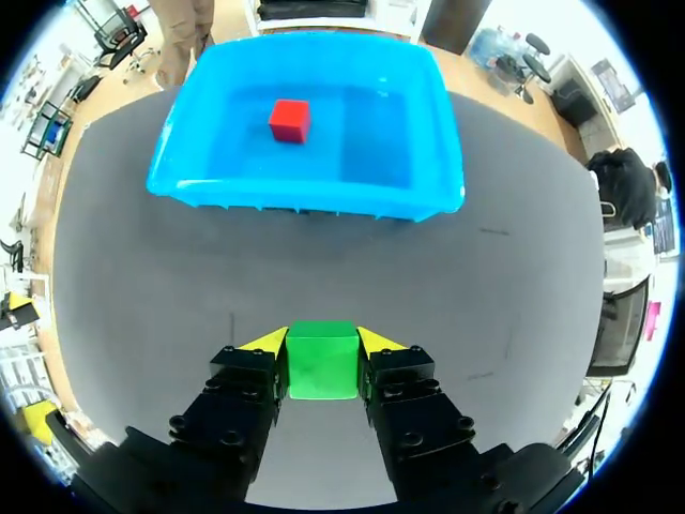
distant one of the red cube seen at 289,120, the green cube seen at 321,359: the red cube
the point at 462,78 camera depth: 99.9 cm
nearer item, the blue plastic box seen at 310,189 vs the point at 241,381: the point at 241,381
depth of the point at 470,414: 17.8 cm
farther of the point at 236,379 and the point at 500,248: the point at 500,248
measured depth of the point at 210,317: 18.9 cm
